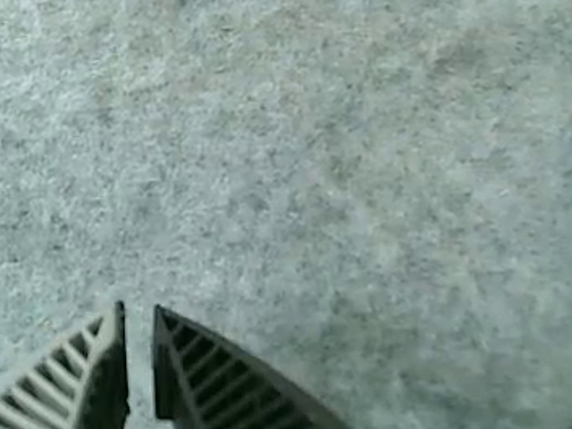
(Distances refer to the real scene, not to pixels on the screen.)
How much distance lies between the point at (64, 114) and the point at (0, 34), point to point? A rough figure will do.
roughly 33 mm
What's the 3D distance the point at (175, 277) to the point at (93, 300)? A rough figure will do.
roughly 19 mm
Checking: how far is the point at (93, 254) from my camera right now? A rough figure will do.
roughly 163 mm
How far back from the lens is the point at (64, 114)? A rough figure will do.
roughly 174 mm
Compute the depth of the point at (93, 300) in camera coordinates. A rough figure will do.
roughly 159 mm
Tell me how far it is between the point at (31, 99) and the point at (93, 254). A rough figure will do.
roughly 44 mm
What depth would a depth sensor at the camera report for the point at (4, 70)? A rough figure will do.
roughly 179 mm
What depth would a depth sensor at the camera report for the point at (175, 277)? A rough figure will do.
roughly 161 mm
